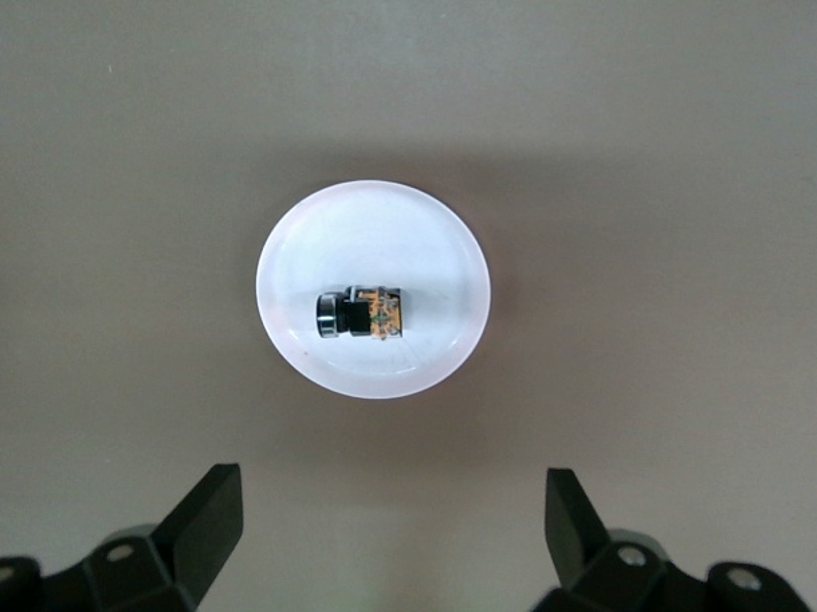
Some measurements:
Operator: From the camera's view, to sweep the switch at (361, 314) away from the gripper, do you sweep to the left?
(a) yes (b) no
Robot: a
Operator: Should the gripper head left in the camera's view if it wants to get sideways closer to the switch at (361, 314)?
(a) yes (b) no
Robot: a
